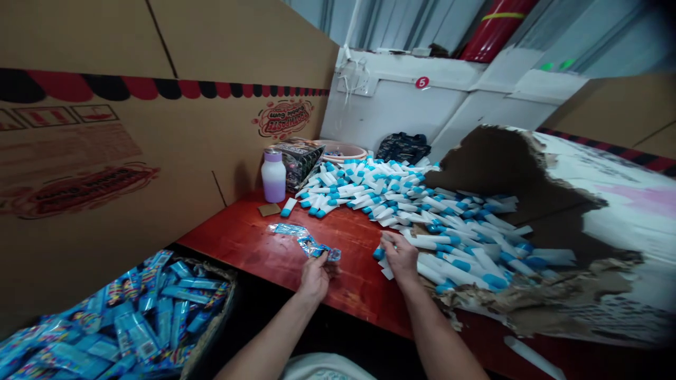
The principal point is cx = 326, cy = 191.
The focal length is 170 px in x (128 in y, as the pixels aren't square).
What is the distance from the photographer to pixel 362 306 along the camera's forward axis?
35.9 cm

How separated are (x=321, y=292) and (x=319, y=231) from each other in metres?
0.218

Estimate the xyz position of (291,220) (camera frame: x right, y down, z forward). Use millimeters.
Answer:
(-112, 125, 542)

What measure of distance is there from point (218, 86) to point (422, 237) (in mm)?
717

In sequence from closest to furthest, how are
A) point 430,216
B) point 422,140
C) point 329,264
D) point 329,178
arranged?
1. point 329,264
2. point 430,216
3. point 329,178
4. point 422,140

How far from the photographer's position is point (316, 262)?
1.202 ft

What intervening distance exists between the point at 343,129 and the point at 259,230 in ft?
2.494

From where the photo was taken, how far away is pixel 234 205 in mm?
563

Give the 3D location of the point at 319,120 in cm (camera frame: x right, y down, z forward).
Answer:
(-3.6, -50.8, 90.0)

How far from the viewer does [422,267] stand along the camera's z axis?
0.410 meters

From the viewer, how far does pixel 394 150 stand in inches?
30.66

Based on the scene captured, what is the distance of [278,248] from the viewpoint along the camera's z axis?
452mm

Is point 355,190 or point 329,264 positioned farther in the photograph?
point 355,190

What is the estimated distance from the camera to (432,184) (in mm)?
706

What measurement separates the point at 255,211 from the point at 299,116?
53.1 cm

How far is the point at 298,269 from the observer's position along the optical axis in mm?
409

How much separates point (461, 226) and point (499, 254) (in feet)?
0.437

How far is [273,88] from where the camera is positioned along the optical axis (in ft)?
1.548

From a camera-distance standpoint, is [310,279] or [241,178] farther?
[241,178]

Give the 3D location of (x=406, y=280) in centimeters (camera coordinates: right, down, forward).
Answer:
(14.6, 21.7, 30.5)

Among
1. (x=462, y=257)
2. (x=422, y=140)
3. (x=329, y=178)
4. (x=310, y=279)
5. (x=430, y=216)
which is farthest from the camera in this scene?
(x=422, y=140)

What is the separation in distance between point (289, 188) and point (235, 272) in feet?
1.254

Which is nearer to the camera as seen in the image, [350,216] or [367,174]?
[350,216]
